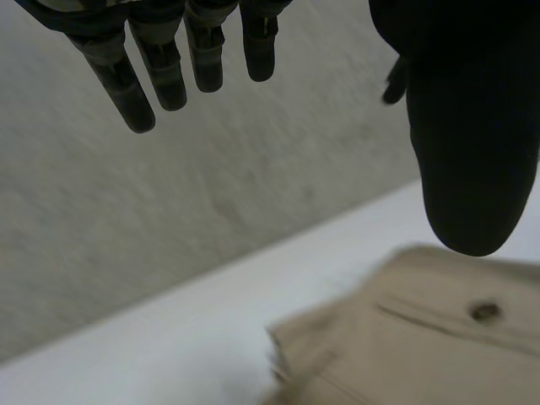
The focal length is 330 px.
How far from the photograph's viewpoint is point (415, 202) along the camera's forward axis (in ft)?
2.339

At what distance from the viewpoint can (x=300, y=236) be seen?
670mm

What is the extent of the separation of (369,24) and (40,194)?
73.3 centimetres

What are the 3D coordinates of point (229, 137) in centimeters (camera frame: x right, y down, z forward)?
(-7.6, -12.5, 61.7)

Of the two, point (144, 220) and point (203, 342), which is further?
point (144, 220)

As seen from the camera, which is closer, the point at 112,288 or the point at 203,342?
the point at 203,342

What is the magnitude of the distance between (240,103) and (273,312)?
0.384 m

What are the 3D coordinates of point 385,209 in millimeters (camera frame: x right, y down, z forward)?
(246, 9, 711)

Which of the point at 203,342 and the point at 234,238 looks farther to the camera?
the point at 234,238

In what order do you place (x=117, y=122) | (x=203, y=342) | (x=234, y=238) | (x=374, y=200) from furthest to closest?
1. (x=374, y=200)
2. (x=234, y=238)
3. (x=117, y=122)
4. (x=203, y=342)

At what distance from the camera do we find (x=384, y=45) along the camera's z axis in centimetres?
76.3

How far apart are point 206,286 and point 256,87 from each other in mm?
380

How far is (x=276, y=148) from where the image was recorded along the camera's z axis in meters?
0.658

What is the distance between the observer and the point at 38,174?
0.493 metres

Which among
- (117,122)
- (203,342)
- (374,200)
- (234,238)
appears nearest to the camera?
(203,342)

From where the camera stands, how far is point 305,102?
2.235 feet

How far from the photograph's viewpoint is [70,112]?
506 millimetres

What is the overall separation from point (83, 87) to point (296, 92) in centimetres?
38.2

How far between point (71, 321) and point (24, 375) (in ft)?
0.291

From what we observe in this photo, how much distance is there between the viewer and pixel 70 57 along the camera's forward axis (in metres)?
0.503

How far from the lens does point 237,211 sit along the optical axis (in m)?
0.630

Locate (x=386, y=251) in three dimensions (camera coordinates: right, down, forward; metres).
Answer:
(0.191, 0.077, 0.547)

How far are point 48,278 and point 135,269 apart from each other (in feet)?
0.410
